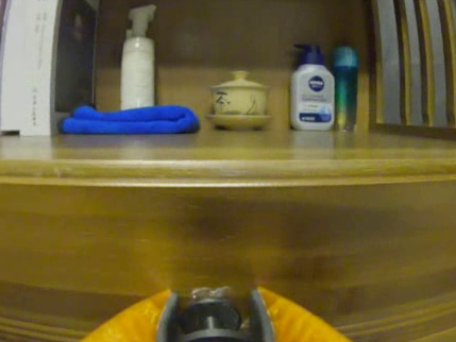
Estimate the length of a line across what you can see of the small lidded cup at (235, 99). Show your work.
Actual span ≈ 6.7 cm
Edges: (213, 99), (267, 99)
Apparent span = 267 - 213 = 54 px
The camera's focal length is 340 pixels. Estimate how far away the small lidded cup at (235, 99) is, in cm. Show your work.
Distance = focal length × actual span / apparent span = 340 × 6.7 / 54 = 42.2 cm
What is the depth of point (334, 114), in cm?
46.7
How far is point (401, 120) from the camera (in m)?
0.417
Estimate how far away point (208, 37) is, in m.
0.467
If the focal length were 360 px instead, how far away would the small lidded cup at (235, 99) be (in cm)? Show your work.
Distance = focal length × actual span / apparent span = 360 × 6.7 / 54 = 44.7 cm
